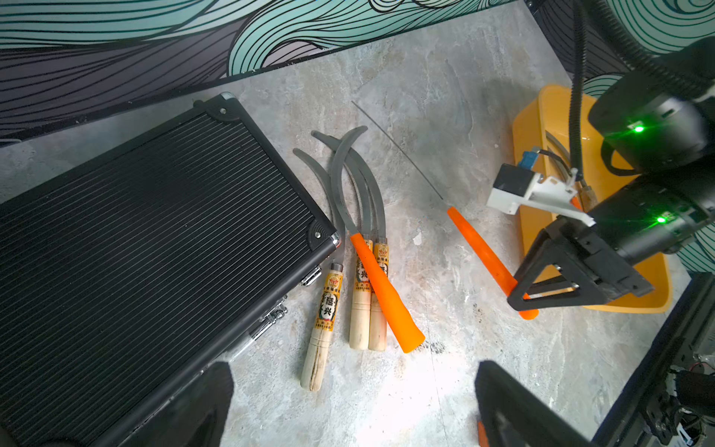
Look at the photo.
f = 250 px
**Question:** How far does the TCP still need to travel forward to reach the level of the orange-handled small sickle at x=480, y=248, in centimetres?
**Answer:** 19.9 cm

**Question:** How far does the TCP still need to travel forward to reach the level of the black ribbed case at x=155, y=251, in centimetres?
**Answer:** 13.2 cm

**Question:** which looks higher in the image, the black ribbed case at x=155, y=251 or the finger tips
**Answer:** The black ribbed case at x=155, y=251

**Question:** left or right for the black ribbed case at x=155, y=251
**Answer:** Left

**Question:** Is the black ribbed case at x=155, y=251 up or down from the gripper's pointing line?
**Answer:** Down

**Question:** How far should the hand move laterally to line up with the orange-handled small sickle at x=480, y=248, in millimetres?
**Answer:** 155 mm to the right

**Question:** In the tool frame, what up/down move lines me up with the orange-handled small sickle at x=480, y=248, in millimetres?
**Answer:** 70 mm down

